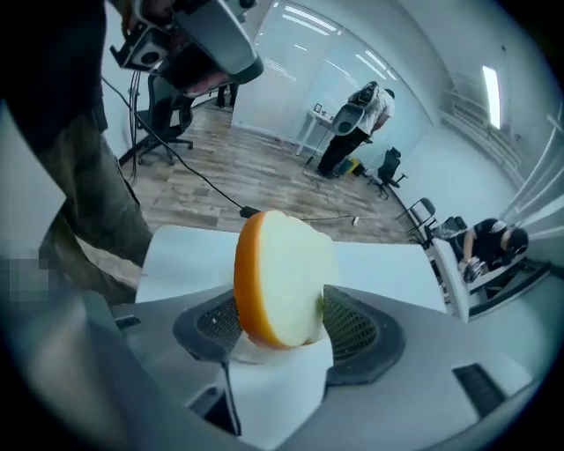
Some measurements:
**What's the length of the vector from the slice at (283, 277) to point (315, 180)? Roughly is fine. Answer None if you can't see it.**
2.0 m

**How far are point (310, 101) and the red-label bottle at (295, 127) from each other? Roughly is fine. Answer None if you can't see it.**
None

